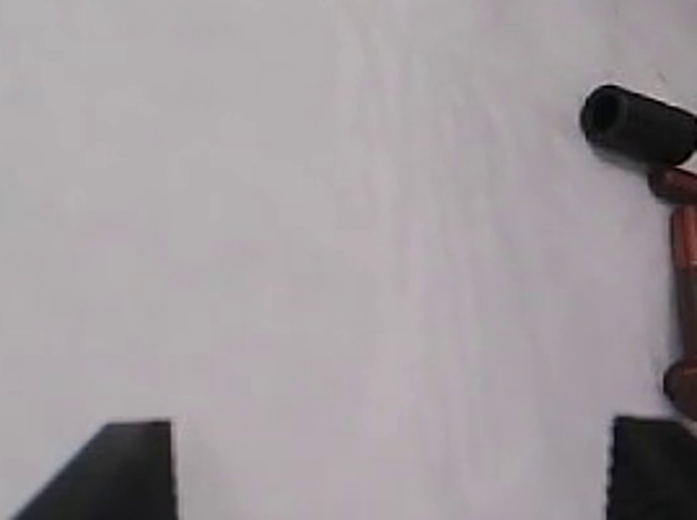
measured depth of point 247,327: 260 mm.
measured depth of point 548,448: 297 mm.
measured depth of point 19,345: 228 mm.
